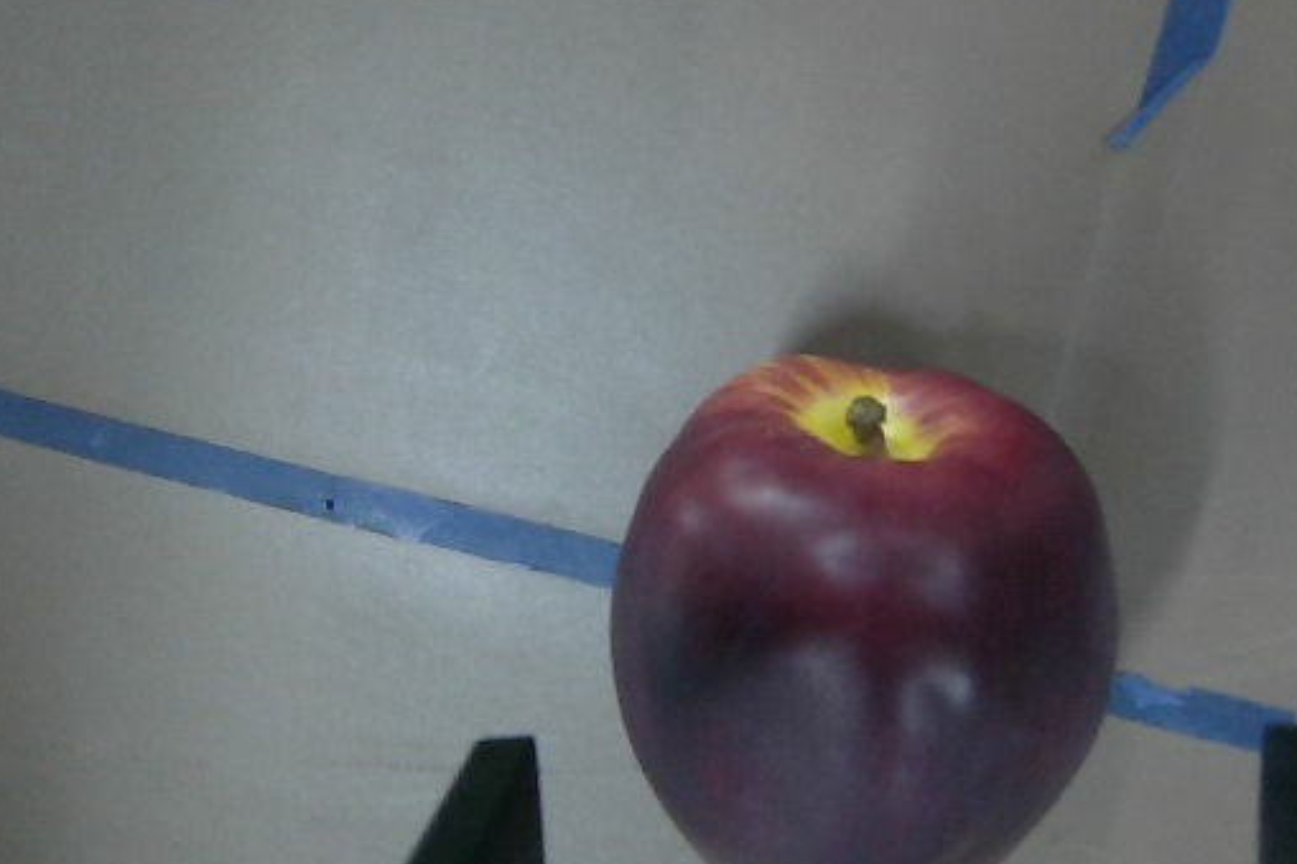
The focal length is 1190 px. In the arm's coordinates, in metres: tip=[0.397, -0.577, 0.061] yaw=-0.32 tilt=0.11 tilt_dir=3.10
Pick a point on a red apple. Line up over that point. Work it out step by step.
Red apple: pixel (865, 600)
Going straight down, the gripper lands at: (892, 755)
Gap right in the image ≈ -0.003 m
Gap up in the image ≈ 0.022 m
Image right, in the arm's axes = (cos(yaw), sin(yaw)) = (cos(-0.32), sin(-0.32)) = (0.949, -0.315)
Image up, in the arm's axes = (-sin(yaw), cos(yaw)) = (0.315, 0.949)
Move = gap right * image right + gap up * image up = -0.003 * (0.949, -0.315) + 0.022 * (0.315, 0.949) = (0.004, 0.022) m
Goal = tip + move = (0.397, -0.577) + (0.004, 0.022) = (0.401, -0.555) m
Distance to move = sqrt(0.004^2 + 0.022^2) = 0.022 m
Lined up to begin with (within 0.02 m)? 0.022 >= 0.02, so no
